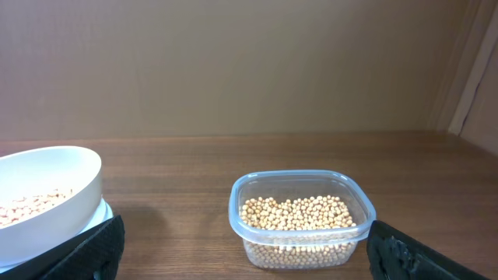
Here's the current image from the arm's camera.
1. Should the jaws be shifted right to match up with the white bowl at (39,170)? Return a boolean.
False
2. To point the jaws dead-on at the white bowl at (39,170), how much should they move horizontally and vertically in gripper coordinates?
Left by 11.5 in, down by 4.5 in
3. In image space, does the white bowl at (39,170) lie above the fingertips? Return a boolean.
True
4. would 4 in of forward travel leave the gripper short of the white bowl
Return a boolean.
True
